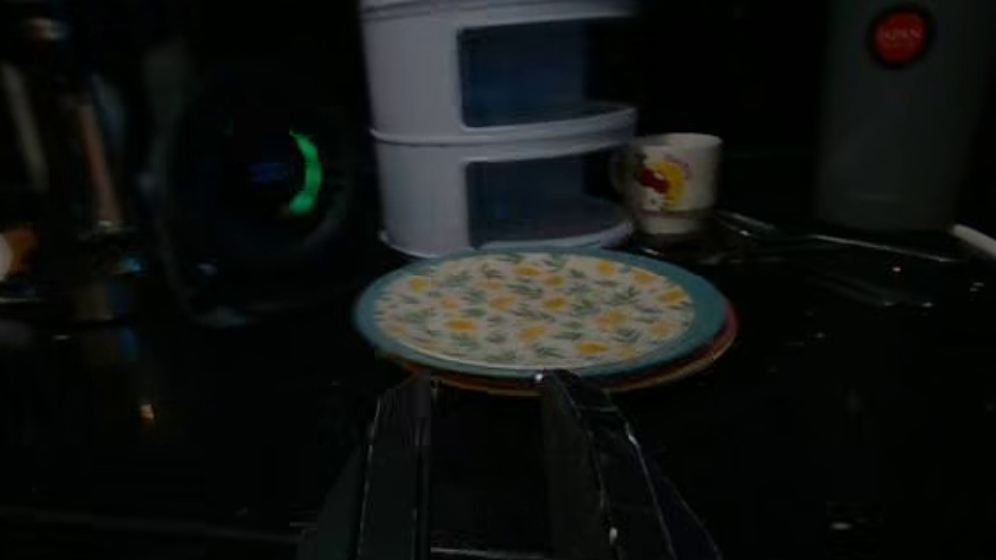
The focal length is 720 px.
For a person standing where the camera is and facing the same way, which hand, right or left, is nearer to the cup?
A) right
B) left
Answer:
A
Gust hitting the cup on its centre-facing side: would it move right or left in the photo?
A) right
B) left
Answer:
A
